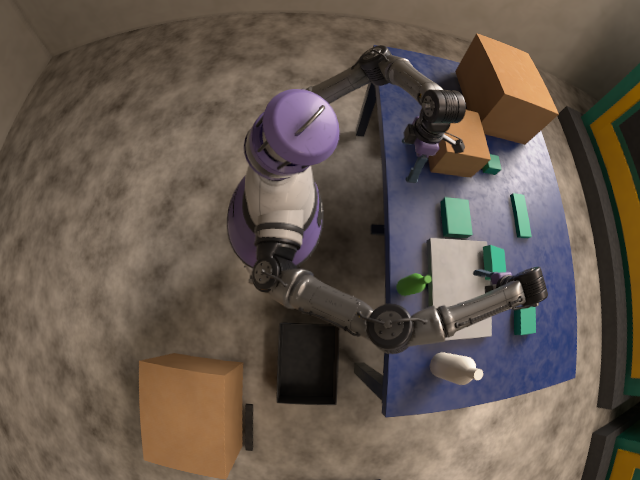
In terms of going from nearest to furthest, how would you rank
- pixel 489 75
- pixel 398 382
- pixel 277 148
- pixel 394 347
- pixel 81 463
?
pixel 277 148
pixel 394 347
pixel 398 382
pixel 489 75
pixel 81 463

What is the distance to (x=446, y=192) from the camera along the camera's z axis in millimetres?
1196

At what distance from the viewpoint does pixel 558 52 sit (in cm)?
248.2

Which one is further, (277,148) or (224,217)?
(224,217)

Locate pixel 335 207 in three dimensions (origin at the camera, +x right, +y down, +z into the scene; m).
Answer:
(0.111, -0.232, 2.068)

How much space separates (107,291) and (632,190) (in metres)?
4.954

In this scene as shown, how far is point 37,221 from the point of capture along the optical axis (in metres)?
1.878

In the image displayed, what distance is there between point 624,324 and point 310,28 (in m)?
4.658

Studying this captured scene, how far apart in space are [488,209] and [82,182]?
3.089m

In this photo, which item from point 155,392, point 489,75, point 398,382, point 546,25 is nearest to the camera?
point 398,382

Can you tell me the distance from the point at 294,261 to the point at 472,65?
139.2 centimetres

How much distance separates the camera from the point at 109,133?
7.069 feet

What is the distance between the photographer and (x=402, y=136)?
126.0 cm

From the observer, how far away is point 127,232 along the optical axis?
1.922 m

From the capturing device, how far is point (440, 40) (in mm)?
2757

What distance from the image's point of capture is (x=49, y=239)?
184.7 centimetres

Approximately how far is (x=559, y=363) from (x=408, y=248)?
1.025 metres

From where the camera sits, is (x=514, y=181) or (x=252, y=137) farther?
(x=514, y=181)

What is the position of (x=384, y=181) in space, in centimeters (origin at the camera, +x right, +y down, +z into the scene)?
(28.0, -25.4, 122.8)

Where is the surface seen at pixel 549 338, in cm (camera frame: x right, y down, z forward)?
(110.5, 47.4, 104.1)

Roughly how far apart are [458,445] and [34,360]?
3.633 meters

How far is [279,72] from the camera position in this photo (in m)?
2.407

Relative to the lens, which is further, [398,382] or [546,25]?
[546,25]
